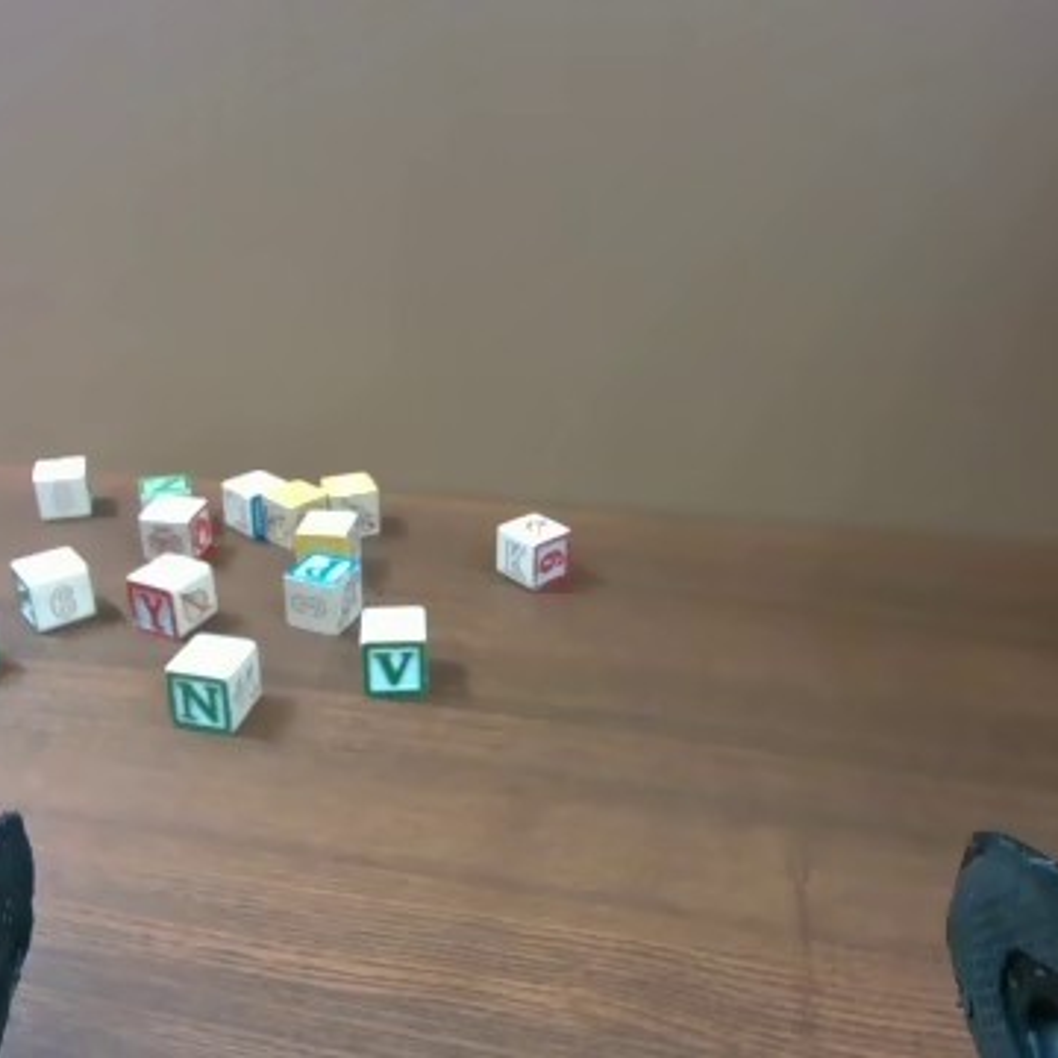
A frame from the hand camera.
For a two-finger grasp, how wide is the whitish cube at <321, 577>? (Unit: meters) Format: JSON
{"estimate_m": 0.037}

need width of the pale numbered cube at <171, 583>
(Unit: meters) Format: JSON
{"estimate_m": 0.043}

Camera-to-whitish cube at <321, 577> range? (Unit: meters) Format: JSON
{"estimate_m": 0.484}

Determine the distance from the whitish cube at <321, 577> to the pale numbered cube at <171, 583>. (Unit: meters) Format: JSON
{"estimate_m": 0.074}

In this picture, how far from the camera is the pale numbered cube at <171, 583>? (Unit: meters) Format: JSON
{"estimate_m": 0.477}

